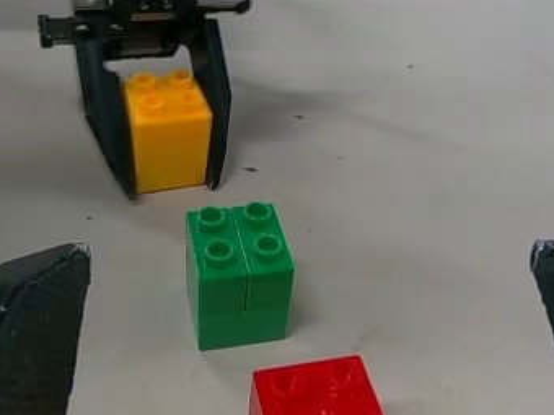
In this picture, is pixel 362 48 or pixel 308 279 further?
pixel 362 48

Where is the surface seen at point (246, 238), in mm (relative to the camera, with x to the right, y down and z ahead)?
(-9, 9, 198)

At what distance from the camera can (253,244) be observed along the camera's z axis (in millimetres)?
197

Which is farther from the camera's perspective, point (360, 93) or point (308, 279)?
point (360, 93)

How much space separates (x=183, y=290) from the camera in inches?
9.09

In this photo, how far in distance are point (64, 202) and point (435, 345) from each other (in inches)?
5.98

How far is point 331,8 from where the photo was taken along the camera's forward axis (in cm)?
41.0

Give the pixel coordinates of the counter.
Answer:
(471,98)

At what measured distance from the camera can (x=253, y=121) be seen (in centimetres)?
31.0

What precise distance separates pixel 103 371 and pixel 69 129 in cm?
13.1

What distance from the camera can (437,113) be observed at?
1.089 ft

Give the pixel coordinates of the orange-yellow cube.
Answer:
[170,129]

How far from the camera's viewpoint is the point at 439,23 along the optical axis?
1.352ft

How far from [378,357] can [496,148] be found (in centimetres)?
14.3

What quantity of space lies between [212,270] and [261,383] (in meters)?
0.042

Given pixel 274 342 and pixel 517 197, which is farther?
pixel 517 197

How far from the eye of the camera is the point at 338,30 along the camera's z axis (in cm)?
38.9

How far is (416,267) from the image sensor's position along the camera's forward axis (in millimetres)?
248

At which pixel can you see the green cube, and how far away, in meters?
[241,272], 0.188 meters

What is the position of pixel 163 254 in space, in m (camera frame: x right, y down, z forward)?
(-0.042, 0.018, 0.242)
